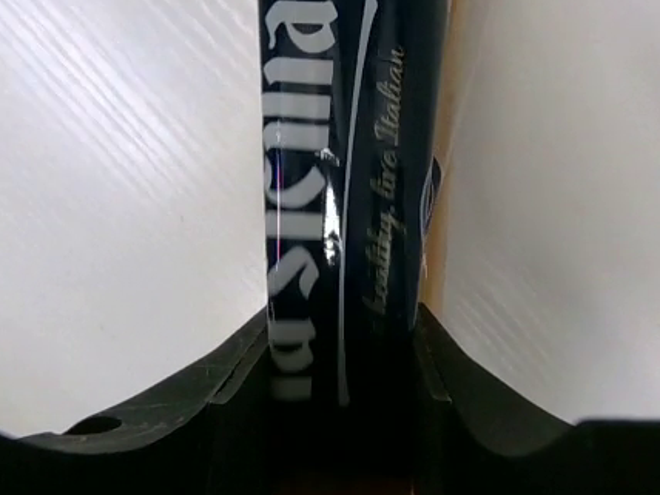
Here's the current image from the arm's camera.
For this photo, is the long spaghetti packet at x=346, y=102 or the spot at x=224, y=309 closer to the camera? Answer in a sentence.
Out of the long spaghetti packet at x=346, y=102 and the spot at x=224, y=309, closest to the camera is the long spaghetti packet at x=346, y=102.
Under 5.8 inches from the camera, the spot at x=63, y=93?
nope
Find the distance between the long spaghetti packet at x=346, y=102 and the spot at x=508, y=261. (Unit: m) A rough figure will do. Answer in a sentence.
The vector from the long spaghetti packet at x=346, y=102 to the spot at x=508, y=261 has a length of 0.13 metres.
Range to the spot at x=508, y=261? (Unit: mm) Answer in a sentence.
The range from the camera to the spot at x=508, y=261 is 209 millimetres.
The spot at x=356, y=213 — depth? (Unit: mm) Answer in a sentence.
The camera sees the spot at x=356, y=213 at a depth of 105 millimetres.
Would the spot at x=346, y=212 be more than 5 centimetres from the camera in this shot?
yep
